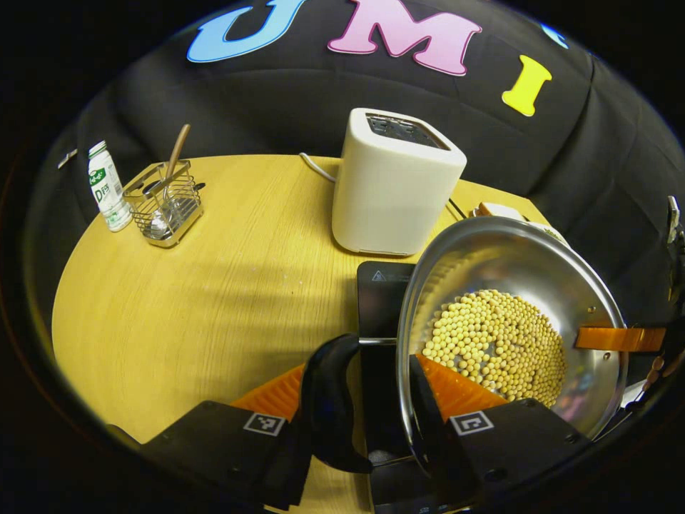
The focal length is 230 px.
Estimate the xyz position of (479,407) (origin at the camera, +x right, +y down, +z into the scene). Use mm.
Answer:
(54, 72, 62)

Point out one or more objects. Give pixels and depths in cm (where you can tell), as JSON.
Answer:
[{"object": "black handle", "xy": [329, 400], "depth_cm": 8.6}, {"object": "wire utensil basket", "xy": [165, 203]}, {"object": "black induction cooktop", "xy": [382, 300], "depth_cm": 19.9}, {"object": "bottle", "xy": [103, 185]}, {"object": "round wooden table", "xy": [197, 307], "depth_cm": 22.5}, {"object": "steel pot", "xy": [518, 260], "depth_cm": 20.0}]

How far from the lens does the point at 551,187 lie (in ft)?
1.93

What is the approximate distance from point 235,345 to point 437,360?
194 mm

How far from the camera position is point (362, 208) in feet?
0.79

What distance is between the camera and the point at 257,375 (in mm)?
187

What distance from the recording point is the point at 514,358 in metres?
0.16

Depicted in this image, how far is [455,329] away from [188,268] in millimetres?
320

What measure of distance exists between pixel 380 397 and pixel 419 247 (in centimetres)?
21.9

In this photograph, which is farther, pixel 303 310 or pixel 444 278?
pixel 303 310

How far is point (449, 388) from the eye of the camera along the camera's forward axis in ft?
0.28

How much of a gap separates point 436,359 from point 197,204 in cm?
38.9

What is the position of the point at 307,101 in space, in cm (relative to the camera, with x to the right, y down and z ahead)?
(-10.6, -44.6, 45.4)

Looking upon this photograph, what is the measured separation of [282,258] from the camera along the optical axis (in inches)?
11.52

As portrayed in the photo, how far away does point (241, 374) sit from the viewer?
7.25 inches

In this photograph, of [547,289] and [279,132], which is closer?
[547,289]

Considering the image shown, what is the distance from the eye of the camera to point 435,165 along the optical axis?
18.9cm

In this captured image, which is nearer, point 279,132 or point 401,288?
point 401,288
